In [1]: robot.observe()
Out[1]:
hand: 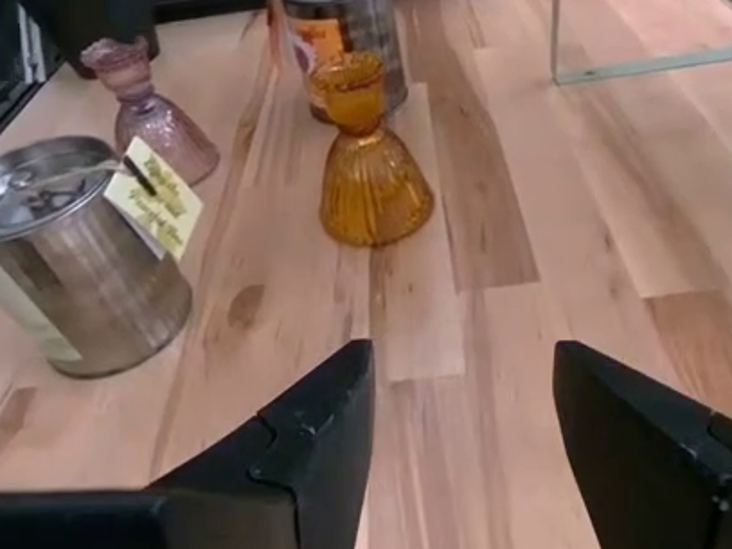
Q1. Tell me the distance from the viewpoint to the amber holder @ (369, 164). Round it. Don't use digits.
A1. thirty-two centimetres

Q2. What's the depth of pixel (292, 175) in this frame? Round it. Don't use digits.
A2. forty centimetres

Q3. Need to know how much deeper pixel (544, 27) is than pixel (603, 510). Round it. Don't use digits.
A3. forty-two centimetres

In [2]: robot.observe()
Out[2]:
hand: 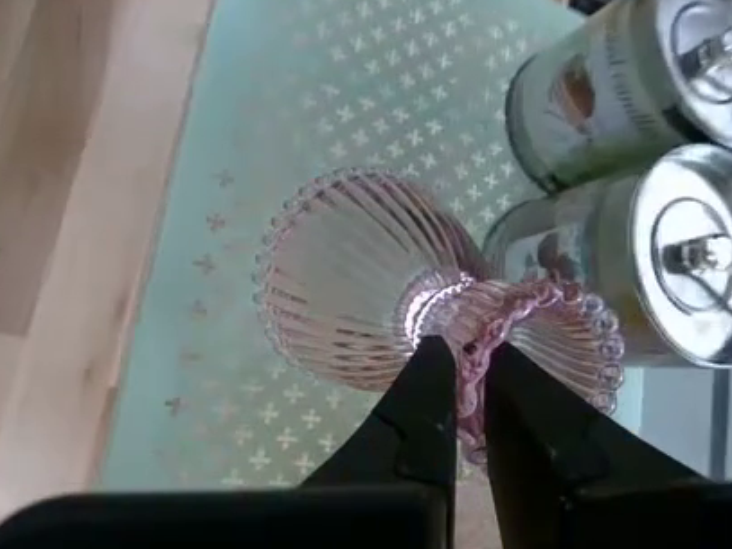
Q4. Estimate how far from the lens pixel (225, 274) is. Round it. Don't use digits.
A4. twenty-two centimetres

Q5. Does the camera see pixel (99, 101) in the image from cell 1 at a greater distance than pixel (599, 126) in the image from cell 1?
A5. yep

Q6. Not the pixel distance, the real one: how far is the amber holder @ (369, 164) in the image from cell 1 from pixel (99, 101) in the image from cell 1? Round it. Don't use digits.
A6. thirty-three centimetres

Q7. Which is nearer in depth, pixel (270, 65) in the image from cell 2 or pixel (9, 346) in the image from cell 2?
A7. pixel (270, 65) in the image from cell 2

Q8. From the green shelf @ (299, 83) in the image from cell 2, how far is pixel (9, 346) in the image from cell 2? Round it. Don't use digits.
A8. twenty-two centimetres

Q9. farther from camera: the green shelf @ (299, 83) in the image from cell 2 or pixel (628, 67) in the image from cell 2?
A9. the green shelf @ (299, 83) in the image from cell 2

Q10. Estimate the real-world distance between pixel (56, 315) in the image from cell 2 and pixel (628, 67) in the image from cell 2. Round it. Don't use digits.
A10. thirty-one centimetres

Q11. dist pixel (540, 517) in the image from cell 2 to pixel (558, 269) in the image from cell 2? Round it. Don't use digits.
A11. fifteen centimetres

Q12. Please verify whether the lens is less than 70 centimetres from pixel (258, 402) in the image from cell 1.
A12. yep

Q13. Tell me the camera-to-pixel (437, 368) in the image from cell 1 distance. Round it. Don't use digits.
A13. twenty-seven centimetres

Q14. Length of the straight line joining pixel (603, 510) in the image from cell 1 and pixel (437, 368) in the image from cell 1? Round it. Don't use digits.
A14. eighteen centimetres

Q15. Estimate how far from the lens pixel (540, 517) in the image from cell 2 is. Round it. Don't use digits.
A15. seven centimetres

